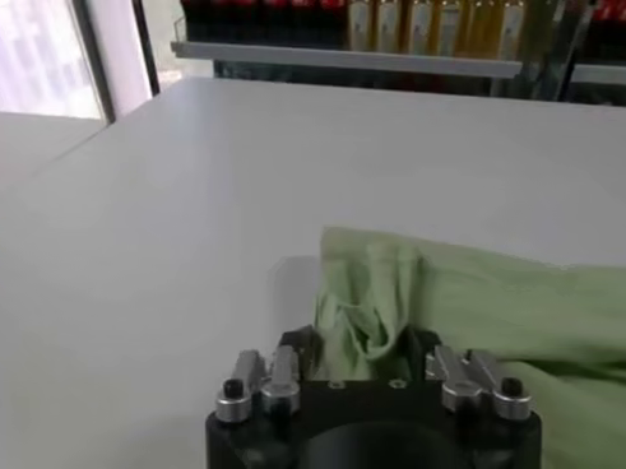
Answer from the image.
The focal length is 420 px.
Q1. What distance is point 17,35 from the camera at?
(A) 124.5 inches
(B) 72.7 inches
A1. B

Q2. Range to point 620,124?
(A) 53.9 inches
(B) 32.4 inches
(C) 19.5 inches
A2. C

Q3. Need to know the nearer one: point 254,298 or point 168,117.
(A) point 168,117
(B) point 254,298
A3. B

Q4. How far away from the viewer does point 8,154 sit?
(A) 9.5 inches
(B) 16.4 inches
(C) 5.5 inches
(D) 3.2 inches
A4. B

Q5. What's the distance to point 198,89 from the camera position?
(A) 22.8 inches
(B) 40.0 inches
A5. A

